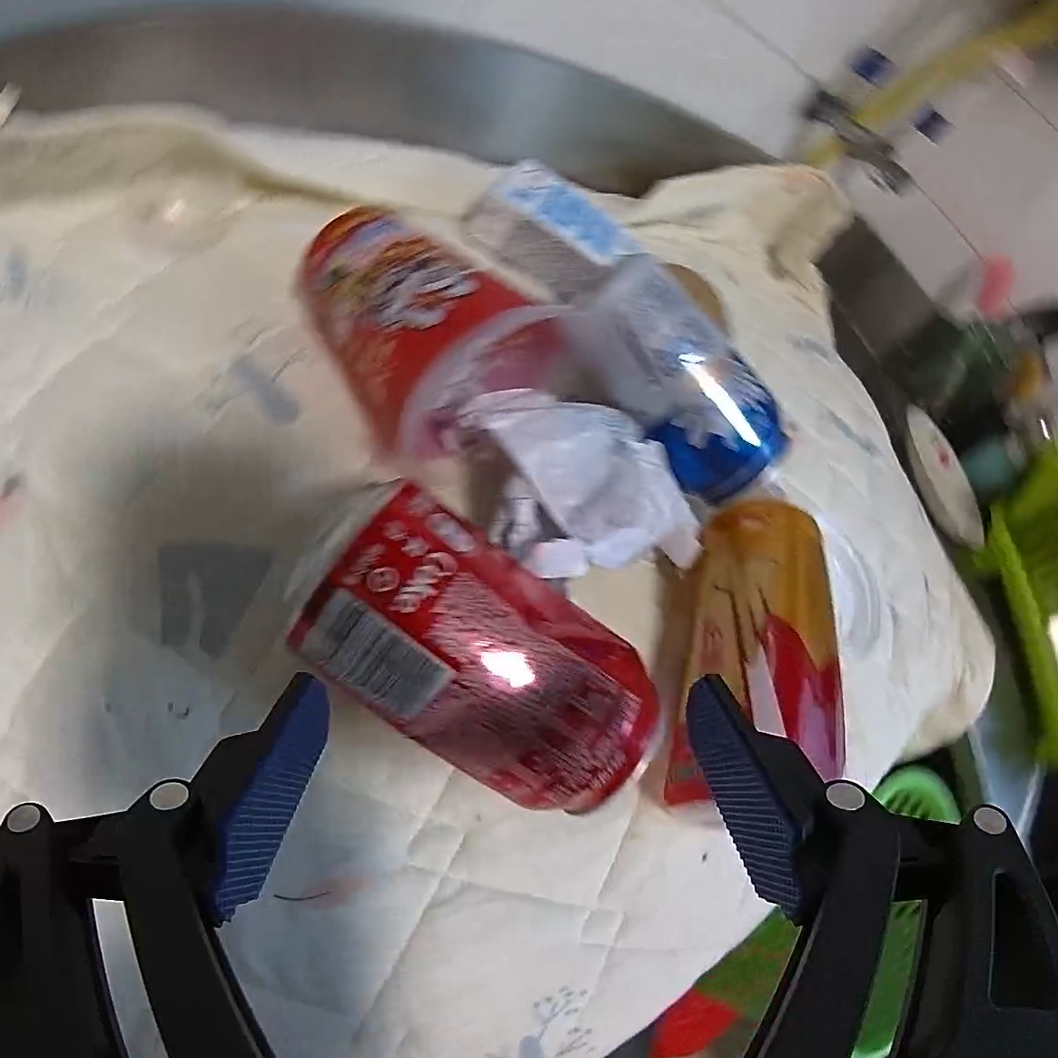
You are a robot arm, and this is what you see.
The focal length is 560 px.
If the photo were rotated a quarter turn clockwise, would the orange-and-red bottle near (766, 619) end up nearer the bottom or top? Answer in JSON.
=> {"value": "bottom"}
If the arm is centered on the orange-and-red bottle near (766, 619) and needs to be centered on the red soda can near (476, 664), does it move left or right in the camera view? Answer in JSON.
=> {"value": "left"}
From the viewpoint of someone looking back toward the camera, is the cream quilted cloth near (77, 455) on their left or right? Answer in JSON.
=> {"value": "right"}
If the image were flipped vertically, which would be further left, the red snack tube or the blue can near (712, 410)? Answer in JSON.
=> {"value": "the red snack tube"}
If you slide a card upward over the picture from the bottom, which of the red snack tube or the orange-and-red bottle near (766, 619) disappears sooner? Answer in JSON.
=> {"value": "the orange-and-red bottle"}
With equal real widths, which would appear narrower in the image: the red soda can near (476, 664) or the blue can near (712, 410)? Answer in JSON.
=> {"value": "the blue can"}
